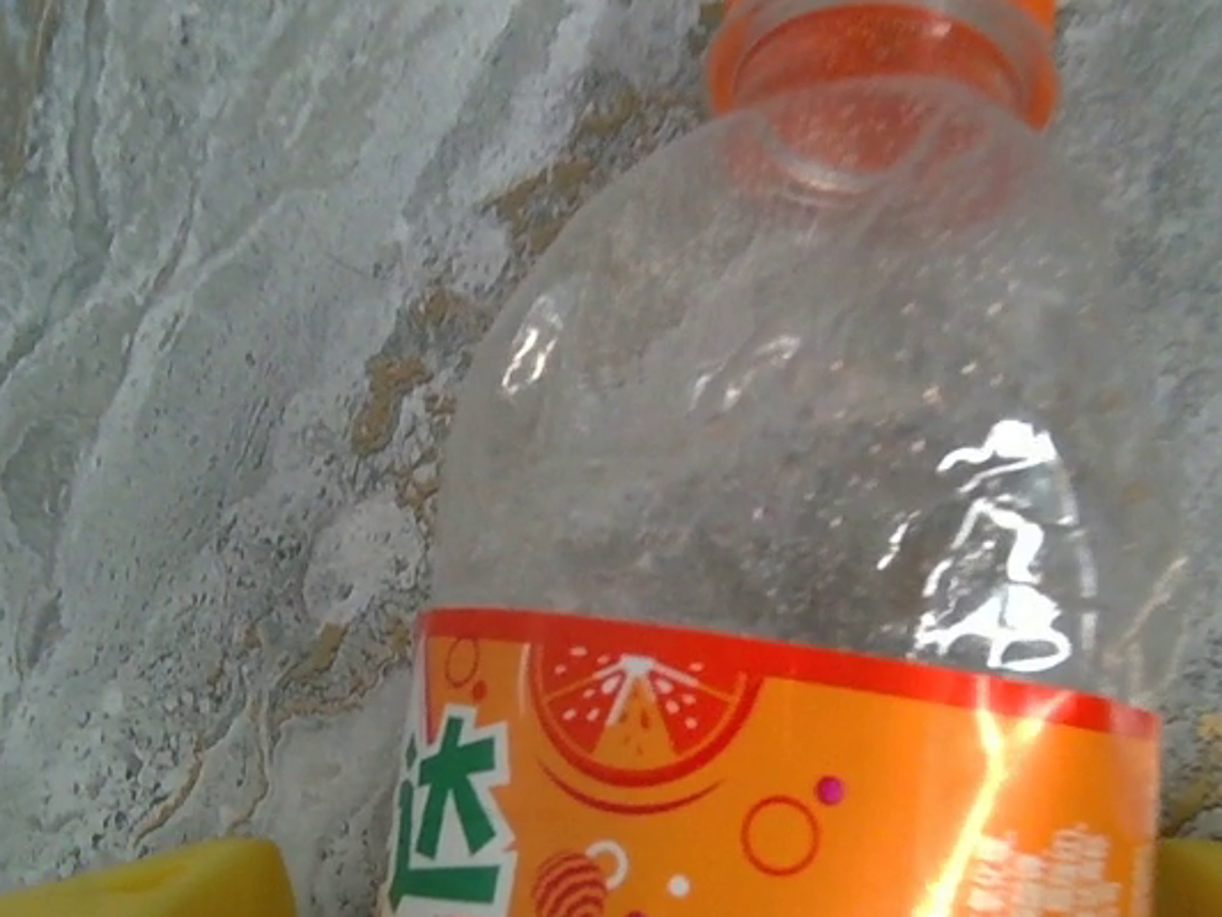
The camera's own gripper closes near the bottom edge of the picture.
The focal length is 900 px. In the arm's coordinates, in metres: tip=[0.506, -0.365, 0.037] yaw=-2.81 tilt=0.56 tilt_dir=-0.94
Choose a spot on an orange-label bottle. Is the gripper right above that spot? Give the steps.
Orange-label bottle: pixel (704, 867)
Spot straight below the gripper: (710, 892)
Error right in the picture ≈ 0.008 m
Error up in the picture ≈ 0.014 m
Picture right, in the arm's axes = (cos(yaw), sin(yaw)) = (cos(-2.81), sin(-2.81)) = (-0.946, -0.326)
Picture up, in the arm's axes = (-sin(yaw), cos(yaw)) = (0.326, -0.946)
Move = error right × picture right + error up × picture up = 0.008 × (-0.946, -0.326) + 0.014 × (0.326, -0.946) = (-0.003, -0.016) m
New position = tip + move = (0.506, -0.365) + (-0.003, -0.016) = (0.503, -0.381) m
Length of the move = √((-0.003)² + (-0.016)²) = 0.016 m
Lined up (within 0.02 m)? 0.016 < 0.02, so yes
